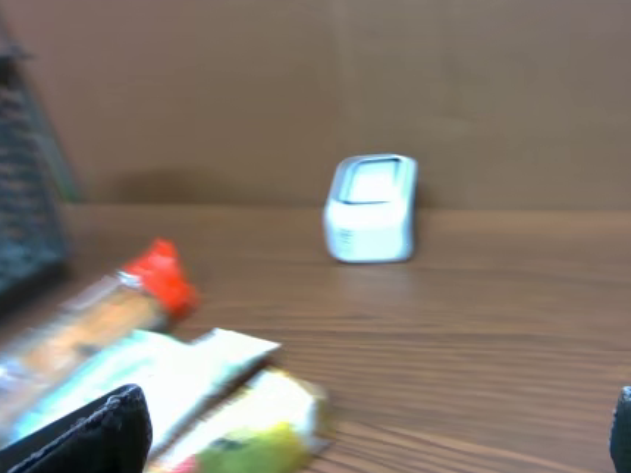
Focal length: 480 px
How far across, left or right, is the green packet @ (257, 438) from the jaws (inches)?
Left: 3.0 inches.

In 3D, how far are the fingertips from the white barcode scanner (inches)?
Roughly 17.6 inches.

In image space from the wrist cam, does the gripper go up or down toward the green packet @ (257, 438)?
Down.

